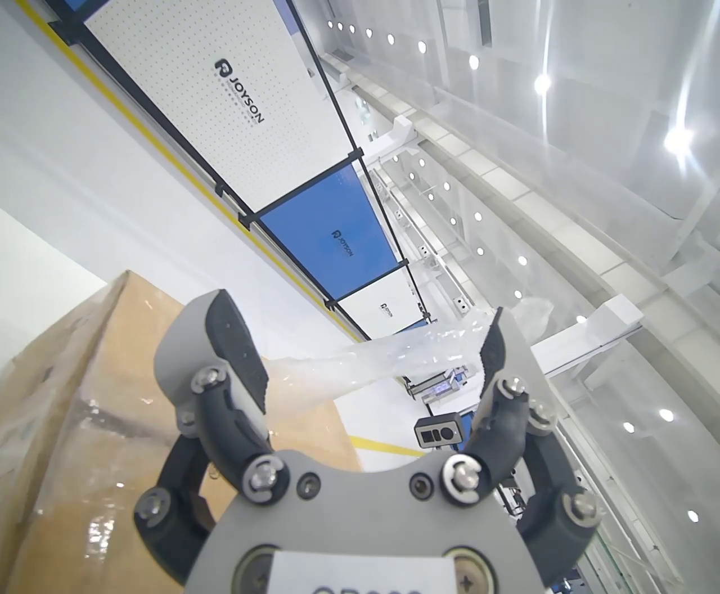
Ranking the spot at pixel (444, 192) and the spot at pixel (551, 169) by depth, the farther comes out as the spot at pixel (444, 192).
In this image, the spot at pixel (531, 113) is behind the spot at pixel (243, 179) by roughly 420 cm.
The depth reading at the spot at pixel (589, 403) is 700 cm.
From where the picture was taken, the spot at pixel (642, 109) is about 428 cm away.
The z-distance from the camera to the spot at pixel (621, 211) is 555 cm.
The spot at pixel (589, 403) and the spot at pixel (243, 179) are 942 cm apart.
